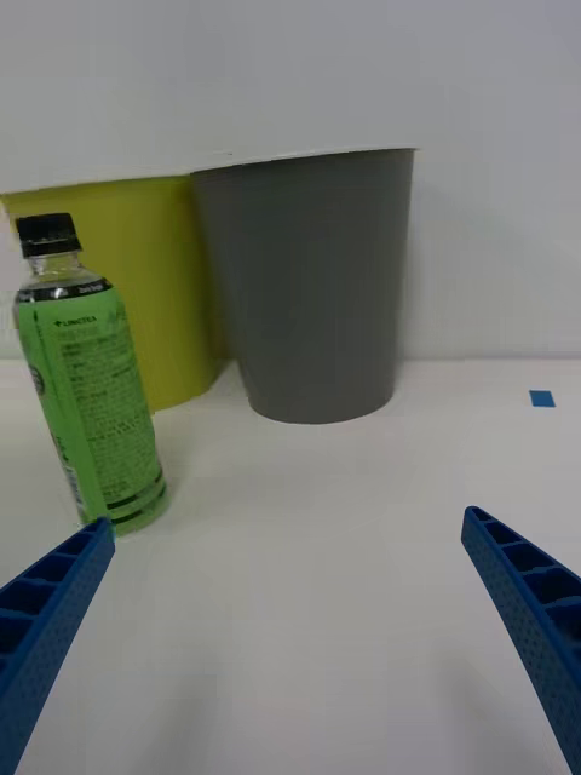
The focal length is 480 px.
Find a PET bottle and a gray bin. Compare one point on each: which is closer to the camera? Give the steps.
PET bottle: at (90, 394), depth ≈ 28.4 cm
Gray bin: at (315, 283), depth ≈ 38.5 cm
Compare the depths: 28.4 < 38.5
Answer: PET bottle
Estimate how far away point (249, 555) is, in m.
0.30
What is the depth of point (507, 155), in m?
0.46
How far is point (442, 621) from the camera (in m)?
0.24
